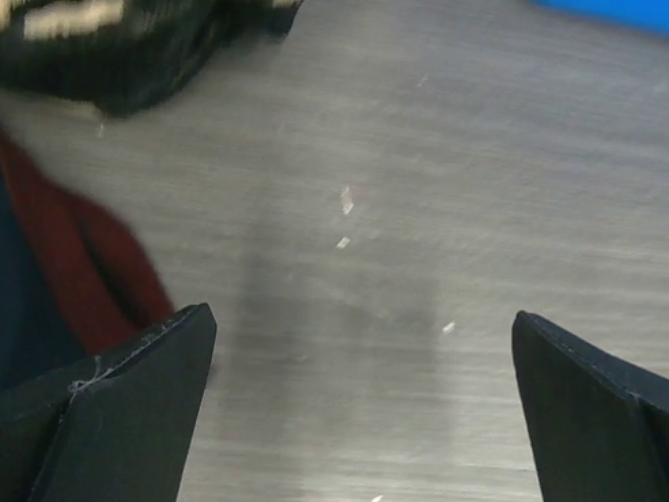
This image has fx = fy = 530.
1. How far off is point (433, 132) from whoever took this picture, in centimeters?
22.6
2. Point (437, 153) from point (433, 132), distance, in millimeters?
9
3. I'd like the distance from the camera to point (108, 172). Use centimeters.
21.1
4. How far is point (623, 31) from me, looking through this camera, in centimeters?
24.4
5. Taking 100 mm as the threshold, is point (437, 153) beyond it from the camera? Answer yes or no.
Yes.
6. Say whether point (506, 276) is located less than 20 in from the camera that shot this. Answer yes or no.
Yes.
